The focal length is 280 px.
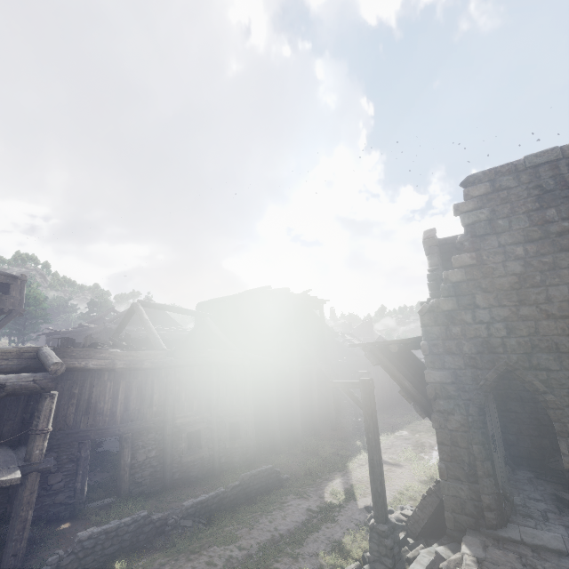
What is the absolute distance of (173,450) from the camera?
1274 centimetres

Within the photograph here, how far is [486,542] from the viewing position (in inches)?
271

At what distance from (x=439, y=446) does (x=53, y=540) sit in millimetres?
11614

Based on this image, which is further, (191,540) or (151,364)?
(151,364)

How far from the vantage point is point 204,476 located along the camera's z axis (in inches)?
530

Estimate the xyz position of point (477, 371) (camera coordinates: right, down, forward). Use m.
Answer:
(5.35, 2.40, 7.88)

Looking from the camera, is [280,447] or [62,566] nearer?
[62,566]

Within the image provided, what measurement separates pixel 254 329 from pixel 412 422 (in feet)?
54.6

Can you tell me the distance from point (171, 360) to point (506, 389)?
48.2ft

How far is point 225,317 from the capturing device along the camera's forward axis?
75.7 feet

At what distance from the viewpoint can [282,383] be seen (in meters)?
22.4

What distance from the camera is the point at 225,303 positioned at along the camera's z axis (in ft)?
77.1

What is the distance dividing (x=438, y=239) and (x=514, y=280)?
6.79 meters

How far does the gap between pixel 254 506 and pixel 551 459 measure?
10505 millimetres

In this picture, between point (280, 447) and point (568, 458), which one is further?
point (280, 447)

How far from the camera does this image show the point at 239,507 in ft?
34.1

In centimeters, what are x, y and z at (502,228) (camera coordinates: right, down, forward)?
(620, -160, 808)

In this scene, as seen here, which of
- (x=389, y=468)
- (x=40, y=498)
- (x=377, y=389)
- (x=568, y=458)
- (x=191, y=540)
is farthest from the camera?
(x=377, y=389)

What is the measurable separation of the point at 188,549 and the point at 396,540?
18.6 feet

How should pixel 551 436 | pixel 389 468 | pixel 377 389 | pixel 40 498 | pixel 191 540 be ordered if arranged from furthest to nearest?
pixel 377 389, pixel 389 468, pixel 551 436, pixel 40 498, pixel 191 540

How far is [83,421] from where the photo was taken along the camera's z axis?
1061 centimetres

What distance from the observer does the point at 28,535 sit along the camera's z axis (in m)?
8.27

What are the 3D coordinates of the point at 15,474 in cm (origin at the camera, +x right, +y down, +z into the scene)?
(-675, 477, 714)
